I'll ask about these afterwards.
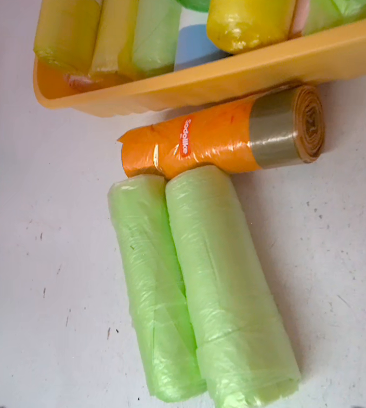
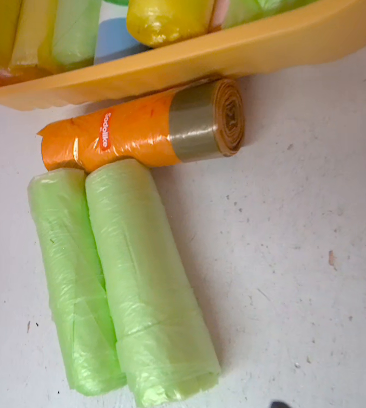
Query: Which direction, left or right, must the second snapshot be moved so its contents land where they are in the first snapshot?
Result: right
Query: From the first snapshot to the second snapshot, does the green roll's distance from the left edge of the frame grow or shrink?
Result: shrink
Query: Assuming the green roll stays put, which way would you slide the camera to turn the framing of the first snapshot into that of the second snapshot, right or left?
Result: right
